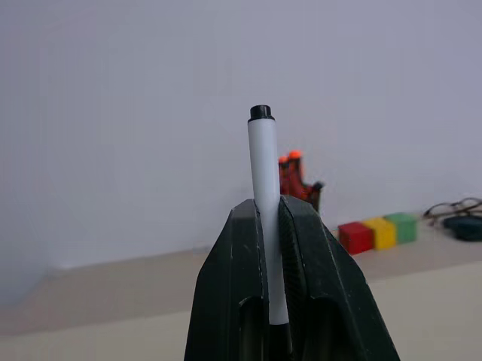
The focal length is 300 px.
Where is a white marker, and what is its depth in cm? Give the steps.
Location: (261, 125)
Opposite edges: (260, 105), (275, 324)
Size in pixels = √((275 - 260)² + (324 - 105)²) = 220 px
Actual size ≈ 6.7 cm
Distance from the camera = focal length × actual size / size in pixels = 300 × 6.7 / 220 = 9.1 cm
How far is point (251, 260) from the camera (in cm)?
6.5
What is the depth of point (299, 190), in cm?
46.9
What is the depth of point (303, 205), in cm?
8.4
